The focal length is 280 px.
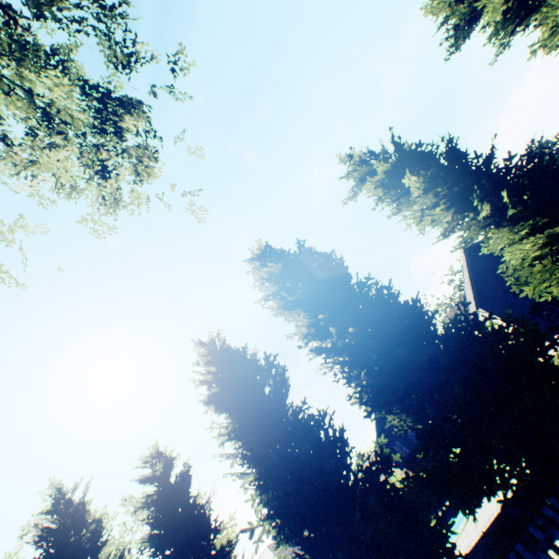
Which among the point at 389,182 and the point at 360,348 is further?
the point at 389,182

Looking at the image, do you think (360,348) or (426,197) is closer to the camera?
(360,348)

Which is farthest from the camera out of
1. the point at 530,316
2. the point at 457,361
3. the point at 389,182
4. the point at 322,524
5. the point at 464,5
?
the point at 530,316

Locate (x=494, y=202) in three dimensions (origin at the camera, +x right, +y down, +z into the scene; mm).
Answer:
(6987, -2509, 9070)

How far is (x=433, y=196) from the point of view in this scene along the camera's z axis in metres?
10.4

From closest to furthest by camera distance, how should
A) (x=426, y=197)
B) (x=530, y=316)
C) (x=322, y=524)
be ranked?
(x=322, y=524), (x=426, y=197), (x=530, y=316)

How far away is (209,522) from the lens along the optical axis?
402 inches

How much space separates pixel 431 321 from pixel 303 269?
427cm

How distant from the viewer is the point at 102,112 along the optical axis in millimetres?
6141

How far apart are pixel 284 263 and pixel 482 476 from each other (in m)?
8.37

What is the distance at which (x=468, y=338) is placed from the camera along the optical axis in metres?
6.65

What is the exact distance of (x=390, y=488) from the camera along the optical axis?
25.1 ft

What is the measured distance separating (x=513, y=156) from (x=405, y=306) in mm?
5733

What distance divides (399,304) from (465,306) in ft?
6.65

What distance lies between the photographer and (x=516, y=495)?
19.9ft

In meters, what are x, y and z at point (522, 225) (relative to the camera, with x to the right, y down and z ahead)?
(7.64, -1.69, 8.77)

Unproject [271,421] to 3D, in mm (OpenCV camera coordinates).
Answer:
(-293, 5019, 9883)

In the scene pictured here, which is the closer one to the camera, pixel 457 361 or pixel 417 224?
pixel 457 361

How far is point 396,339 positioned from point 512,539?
4.40 meters

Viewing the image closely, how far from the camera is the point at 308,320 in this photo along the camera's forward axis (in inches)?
366

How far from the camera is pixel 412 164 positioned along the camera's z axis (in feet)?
36.5

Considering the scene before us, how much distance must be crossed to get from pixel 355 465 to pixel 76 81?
12.8 metres

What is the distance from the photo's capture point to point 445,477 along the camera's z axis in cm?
635
